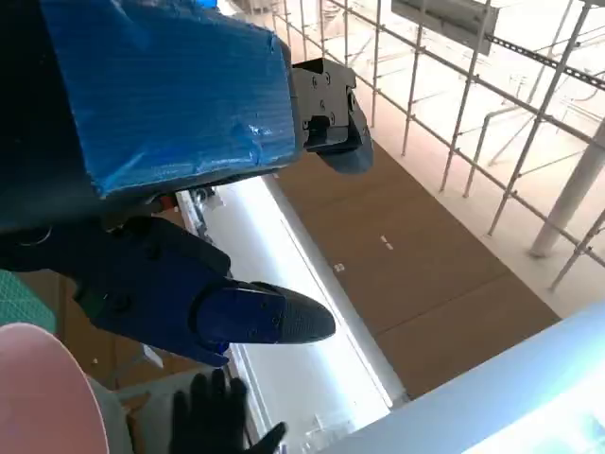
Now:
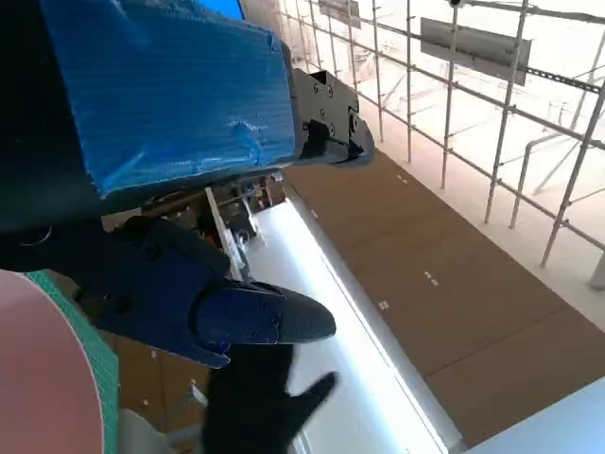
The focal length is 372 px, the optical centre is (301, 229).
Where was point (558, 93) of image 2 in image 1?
[519, 66]
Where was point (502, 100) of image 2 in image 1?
[466, 69]
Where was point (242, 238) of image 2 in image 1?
[200, 197]
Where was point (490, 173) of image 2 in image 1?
[449, 142]
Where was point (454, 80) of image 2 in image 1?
[421, 45]
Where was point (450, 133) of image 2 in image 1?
[414, 100]
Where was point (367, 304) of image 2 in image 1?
[323, 265]
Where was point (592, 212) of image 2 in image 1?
[538, 185]
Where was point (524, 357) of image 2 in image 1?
[466, 317]
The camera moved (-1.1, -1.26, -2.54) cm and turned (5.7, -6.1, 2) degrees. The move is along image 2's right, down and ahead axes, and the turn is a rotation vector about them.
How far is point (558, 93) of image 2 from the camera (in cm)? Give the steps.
In image 1: (519, 66)
Lens distortion: small
Corrected for the turn = (519, 66) rotated by (-5.7, 6.1, -2) degrees = (560, 91)
Shift in x = 560 - 558 = 2 px, too small to triangulate
Depth by eye: about 222.5 cm
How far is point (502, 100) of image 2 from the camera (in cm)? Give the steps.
In image 1: (466, 69)
Lens distortion: small
Corrected for the turn = (466, 69) rotated by (-5.7, 6.1, -2) degrees = (503, 98)
Shift in y = 98 - 100 = -2 px, too small to triangulate
Depth by eye: about 259.9 cm
